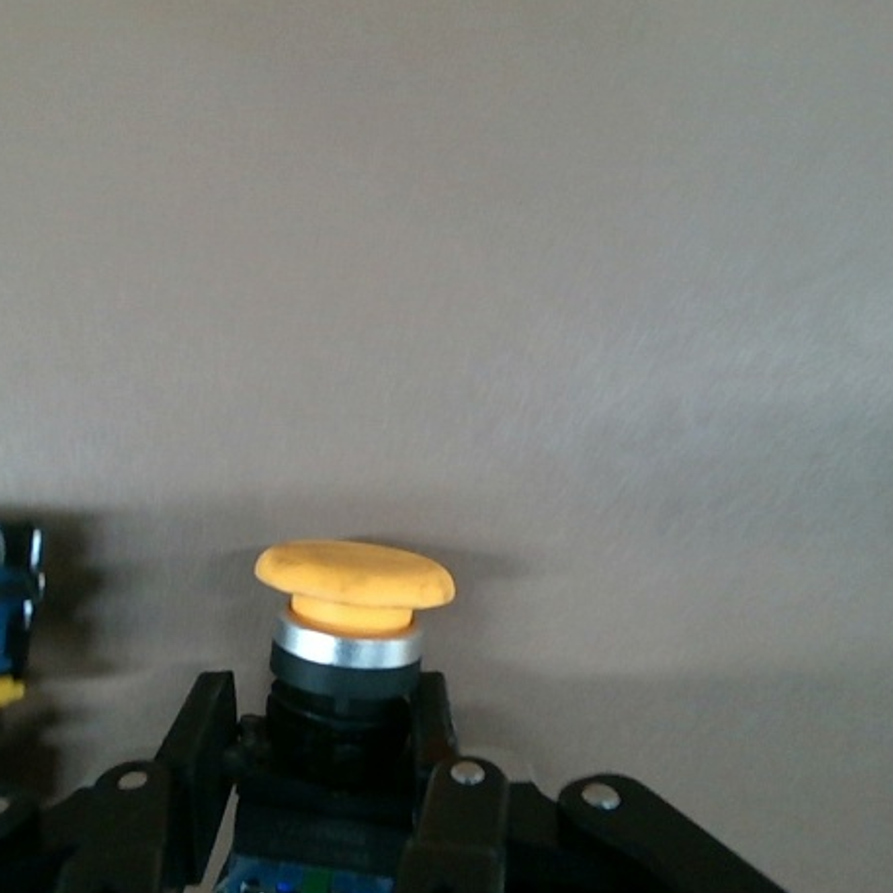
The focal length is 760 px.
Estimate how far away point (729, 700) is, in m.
0.17
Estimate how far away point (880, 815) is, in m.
0.16
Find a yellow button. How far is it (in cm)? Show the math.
Location: (354, 589)
Edges: (267, 585), (455, 593)
Span in the image = √((455 − 267)² + (593 − 585)²) = 188 px
True span ≈ 3.5 cm
Depth = focal length × true span ÷ span in the image = 760 × 3.5 ÷ 188 = 14.1 cm
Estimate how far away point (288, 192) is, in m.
0.18
